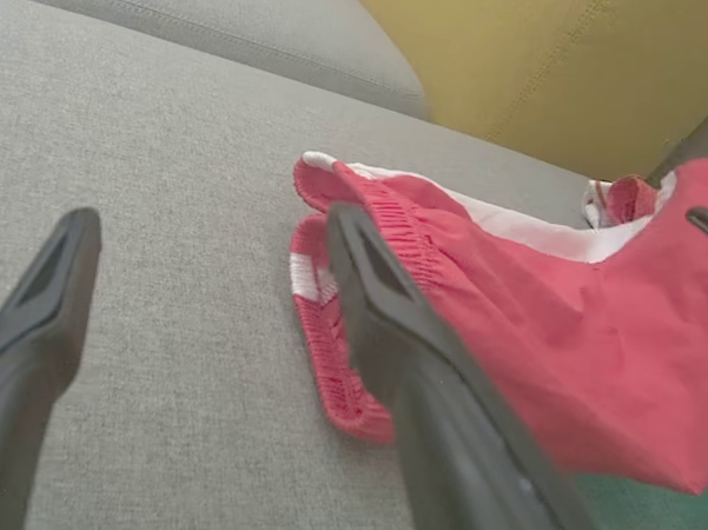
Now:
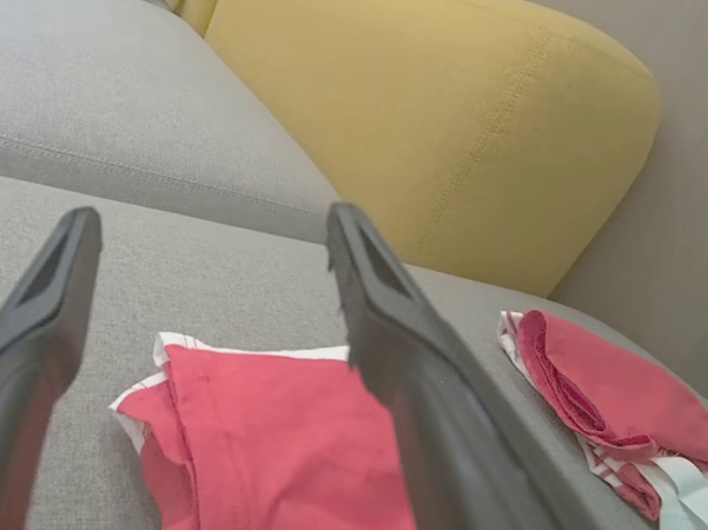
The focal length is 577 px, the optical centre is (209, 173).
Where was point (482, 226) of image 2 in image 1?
[570, 113]
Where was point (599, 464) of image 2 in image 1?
hidden
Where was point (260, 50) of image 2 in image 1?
out of view
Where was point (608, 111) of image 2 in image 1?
out of view
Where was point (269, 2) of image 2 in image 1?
out of view
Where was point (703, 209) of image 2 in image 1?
out of view
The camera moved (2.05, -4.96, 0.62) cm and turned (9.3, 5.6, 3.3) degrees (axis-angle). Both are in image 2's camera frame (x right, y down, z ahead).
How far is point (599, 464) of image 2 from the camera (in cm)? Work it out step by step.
In image 1: hidden, so can't triangulate
Estimated depth ≈ 37.0 cm
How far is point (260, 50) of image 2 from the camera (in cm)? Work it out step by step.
In image 1: out of view, so can't triangulate
Estimated depth ≈ 130.0 cm
